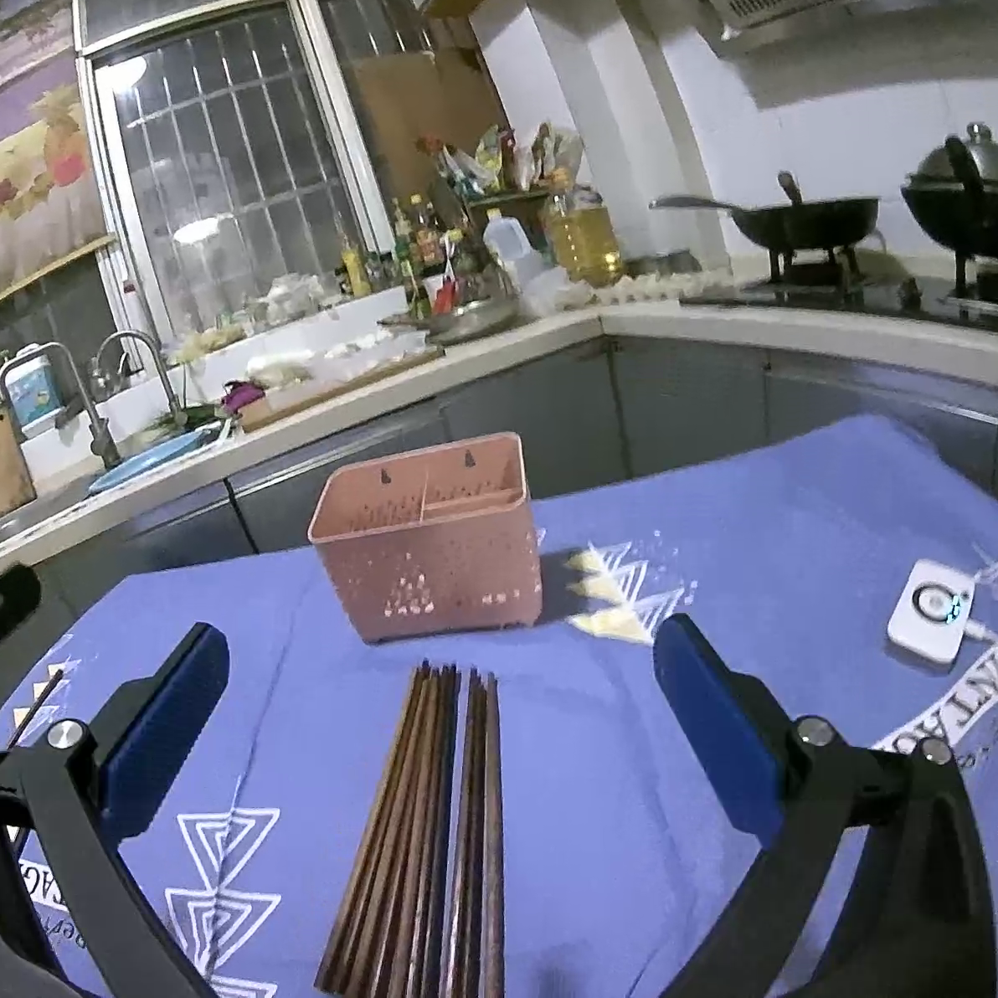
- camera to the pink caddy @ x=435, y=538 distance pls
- 35.2cm
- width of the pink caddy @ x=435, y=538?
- 15.7cm
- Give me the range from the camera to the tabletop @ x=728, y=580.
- 34.5cm
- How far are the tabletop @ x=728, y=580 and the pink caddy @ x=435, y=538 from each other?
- 22.7cm
